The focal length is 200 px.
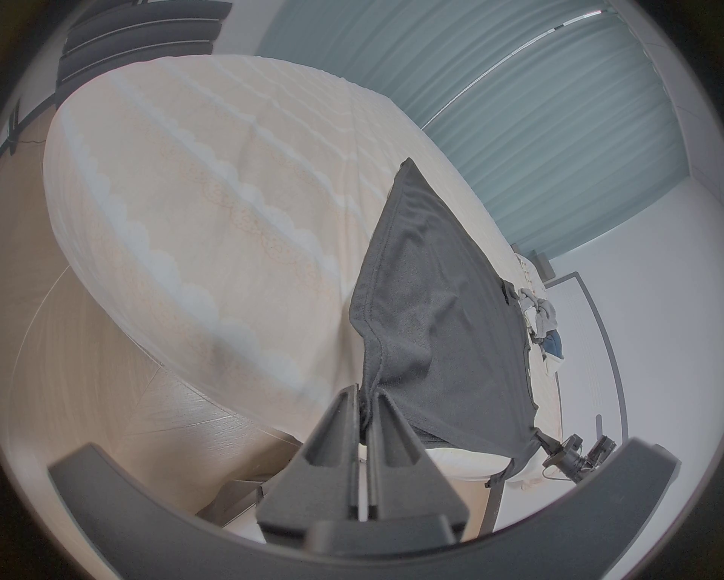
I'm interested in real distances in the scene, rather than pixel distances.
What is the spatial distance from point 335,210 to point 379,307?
0.096m

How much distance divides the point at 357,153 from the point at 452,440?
0.360 metres

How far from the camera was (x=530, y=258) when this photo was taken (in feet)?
5.244

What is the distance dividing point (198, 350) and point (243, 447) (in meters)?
0.469

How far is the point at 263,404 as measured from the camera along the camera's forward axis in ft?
0.339

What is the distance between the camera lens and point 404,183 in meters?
0.277

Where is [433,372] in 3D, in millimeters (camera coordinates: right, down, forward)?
(66, 74, 164)

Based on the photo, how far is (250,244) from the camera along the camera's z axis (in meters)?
0.110

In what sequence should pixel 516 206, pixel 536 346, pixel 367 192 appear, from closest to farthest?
1. pixel 367 192
2. pixel 536 346
3. pixel 516 206

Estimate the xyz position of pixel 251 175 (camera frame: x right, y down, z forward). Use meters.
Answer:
(-0.084, -0.089, 0.126)

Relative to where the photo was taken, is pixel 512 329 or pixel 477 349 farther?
pixel 512 329

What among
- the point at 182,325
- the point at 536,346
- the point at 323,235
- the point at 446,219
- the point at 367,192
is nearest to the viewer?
the point at 182,325

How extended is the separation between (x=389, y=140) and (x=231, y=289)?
1.511ft

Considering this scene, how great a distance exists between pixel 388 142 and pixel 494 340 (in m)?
0.445

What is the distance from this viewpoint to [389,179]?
0.269 m

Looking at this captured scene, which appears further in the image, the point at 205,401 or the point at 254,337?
the point at 205,401

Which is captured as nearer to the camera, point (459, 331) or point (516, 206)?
point (459, 331)

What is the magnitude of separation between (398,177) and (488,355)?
0.308 metres

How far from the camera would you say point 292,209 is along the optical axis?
0.456 ft

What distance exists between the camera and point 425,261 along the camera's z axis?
0.732 ft

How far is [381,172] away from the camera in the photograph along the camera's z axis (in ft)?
0.861

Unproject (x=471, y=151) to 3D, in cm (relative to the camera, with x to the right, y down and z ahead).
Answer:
(82.5, -103.7, 115.1)

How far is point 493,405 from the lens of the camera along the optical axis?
0.720 ft
